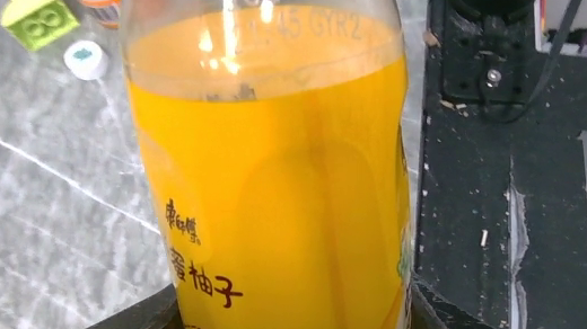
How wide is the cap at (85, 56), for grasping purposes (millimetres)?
Looks like 34 millimetres.
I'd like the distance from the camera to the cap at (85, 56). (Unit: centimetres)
Maybe 35.4 centimetres.
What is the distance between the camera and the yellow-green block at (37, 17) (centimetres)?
The yellow-green block at (37, 17) sits about 35.4 centimetres away.
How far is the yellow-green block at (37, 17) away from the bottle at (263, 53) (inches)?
Somewhere around 15.9 inches.
